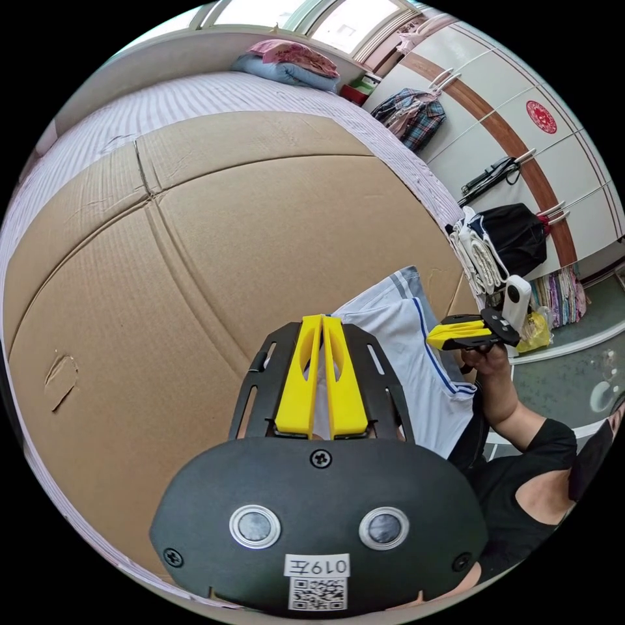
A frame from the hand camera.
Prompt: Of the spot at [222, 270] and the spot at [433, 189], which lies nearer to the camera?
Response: The spot at [222, 270] is closer.

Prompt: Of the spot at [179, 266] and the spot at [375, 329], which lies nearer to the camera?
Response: The spot at [179, 266] is closer.

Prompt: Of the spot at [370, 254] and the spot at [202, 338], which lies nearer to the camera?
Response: The spot at [202, 338] is closer.

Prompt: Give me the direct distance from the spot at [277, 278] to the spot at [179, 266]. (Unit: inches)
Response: Looks like 6.8 in.

